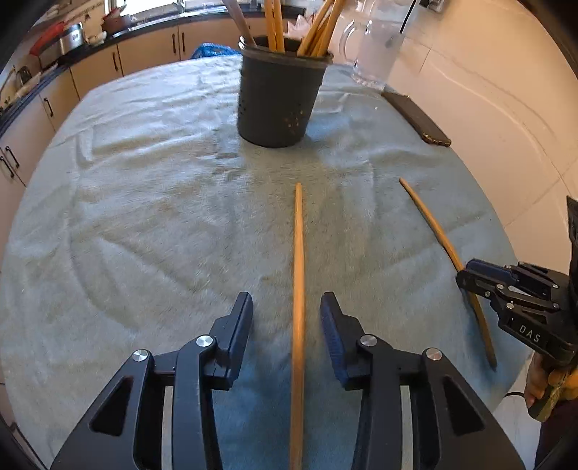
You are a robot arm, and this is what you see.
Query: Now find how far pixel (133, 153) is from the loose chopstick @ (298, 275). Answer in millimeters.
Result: 207 millimeters
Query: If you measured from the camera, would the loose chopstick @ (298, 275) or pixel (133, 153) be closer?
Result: the loose chopstick @ (298, 275)
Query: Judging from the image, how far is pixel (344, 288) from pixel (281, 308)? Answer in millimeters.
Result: 47 millimeters
